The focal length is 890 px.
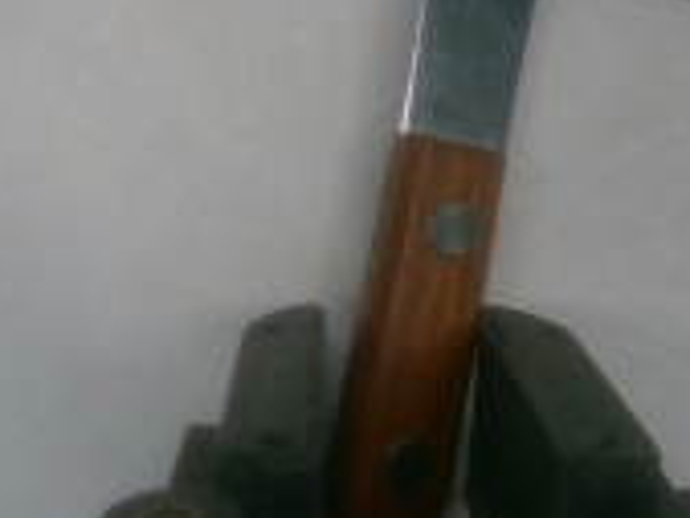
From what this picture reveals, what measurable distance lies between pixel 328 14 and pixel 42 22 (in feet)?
0.117

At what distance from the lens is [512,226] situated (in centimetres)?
11.2

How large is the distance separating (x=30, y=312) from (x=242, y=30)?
0.044 m

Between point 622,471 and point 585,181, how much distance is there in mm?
53

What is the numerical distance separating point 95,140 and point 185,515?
2.42 inches

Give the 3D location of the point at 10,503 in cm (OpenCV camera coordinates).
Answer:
(-4.3, 3.1, 11.0)

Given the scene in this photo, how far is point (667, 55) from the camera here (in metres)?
0.113

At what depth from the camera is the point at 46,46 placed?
112 millimetres

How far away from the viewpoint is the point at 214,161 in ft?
0.366

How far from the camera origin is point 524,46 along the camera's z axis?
0.343 feet

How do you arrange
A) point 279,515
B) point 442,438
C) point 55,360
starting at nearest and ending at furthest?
point 279,515, point 442,438, point 55,360

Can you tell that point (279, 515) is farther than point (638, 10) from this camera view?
No

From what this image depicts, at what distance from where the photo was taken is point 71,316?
0.363ft

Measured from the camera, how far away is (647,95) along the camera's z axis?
0.112 m

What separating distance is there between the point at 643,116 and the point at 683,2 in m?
0.015

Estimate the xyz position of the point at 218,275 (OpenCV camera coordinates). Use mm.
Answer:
(-16, 2, 111)

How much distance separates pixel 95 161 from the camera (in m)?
0.111

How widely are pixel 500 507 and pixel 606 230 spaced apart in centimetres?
4.4

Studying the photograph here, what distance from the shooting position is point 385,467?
8.8 cm

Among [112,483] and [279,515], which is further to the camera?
[112,483]

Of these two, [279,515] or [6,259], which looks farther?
[6,259]

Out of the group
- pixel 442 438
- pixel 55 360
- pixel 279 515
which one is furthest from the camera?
pixel 55 360

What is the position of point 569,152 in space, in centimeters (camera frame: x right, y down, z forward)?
(2.8, -1.3, 11.2)
